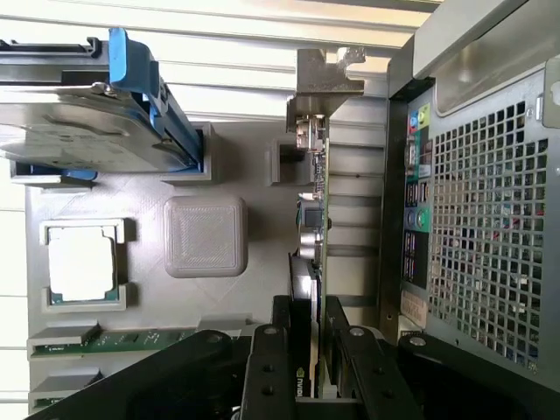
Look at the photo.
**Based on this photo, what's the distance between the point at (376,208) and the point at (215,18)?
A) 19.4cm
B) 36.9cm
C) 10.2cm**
A

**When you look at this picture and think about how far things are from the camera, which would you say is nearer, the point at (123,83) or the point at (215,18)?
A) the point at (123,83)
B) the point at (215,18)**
A

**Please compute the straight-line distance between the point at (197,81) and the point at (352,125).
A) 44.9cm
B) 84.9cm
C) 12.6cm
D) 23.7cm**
C

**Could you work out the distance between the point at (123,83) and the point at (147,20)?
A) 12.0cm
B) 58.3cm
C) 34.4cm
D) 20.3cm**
D

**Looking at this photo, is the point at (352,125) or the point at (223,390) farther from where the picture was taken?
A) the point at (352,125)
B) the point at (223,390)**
A

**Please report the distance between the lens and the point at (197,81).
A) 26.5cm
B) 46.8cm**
A

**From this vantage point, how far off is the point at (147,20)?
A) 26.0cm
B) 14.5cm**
A

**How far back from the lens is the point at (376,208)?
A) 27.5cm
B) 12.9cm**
A

